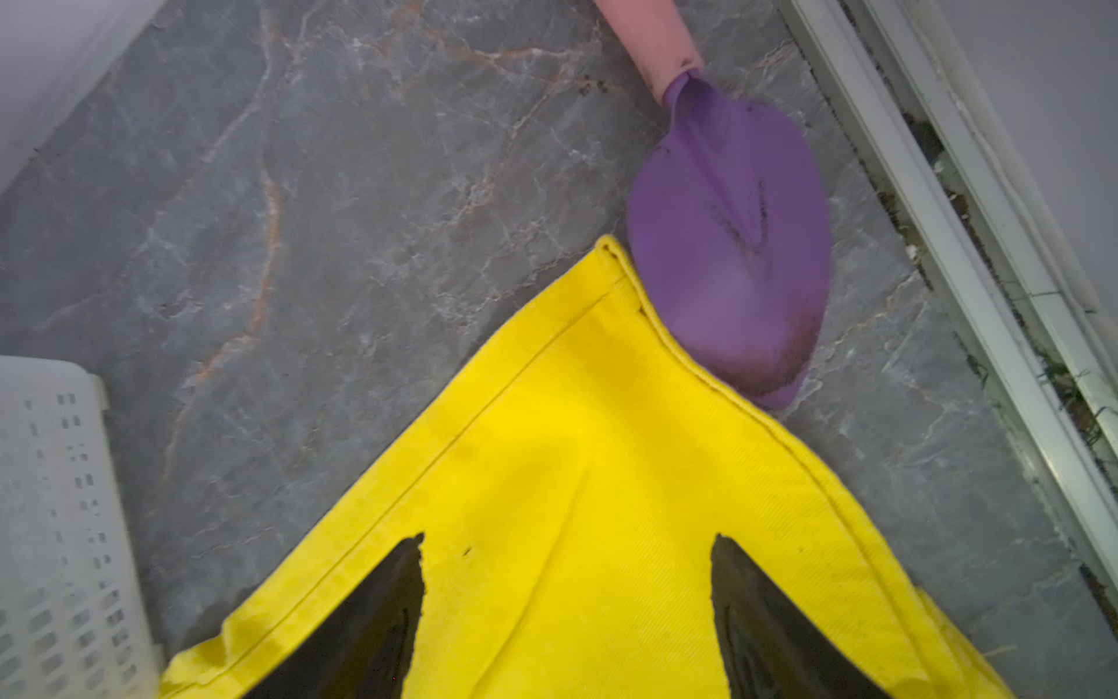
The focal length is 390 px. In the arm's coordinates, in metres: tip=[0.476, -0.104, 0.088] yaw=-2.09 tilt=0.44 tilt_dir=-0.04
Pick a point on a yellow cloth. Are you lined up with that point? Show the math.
Yellow cloth: at (580, 462)
Spot straight below the gripper: (597, 459)
Offset right in the image ≈ -0.008 m
Offset up in the image ≈ -0.002 m
Image right, in the arm's axes = (cos(yaw), sin(yaw)) = (cos(-2.09), sin(-2.09)) = (-0.496, -0.868)
Image up, in the arm's axes = (-sin(yaw), cos(yaw)) = (0.868, -0.496)
Move = offset right · image right + offset up · image up = -0.008 · (-0.496, -0.868) + (-0.002) · (0.868, -0.496) = (0.002, 0.008) m
Goal = tip + move = (0.476, -0.104) + (0.002, 0.008) = (0.478, -0.096) m
Distance to move = √(0.002² + 0.008²) = 0.008 m
Lined up (within 0.02 m)? 0.008 < 0.02, so yes
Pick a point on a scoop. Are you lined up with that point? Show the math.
Scoop: at (728, 200)
Spot straight below the gripper: (597, 459)
Offset right in the image ≈ 0.043 m
Offset up in the image ≈ 0.090 m
Image right, in the arm's axes = (cos(yaw), sin(yaw)) = (cos(-2.09), sin(-2.09)) = (-0.496, -0.868)
Image up, in the arm's axes = (-sin(yaw), cos(yaw)) = (0.868, -0.496)
Move = offset right · image right + offset up · image up = 0.043 · (-0.496, -0.868) + 0.090 · (0.868, -0.496) = (0.057, -0.082) m
Goal = tip + move = (0.476, -0.104) + (0.057, -0.082) = (0.533, -0.186) m
Distance to move = √(0.057² + (-0.082)²) = 0.100 m
Lined up (within 0.02 m)? 0.100 ≥ 0.02, so no
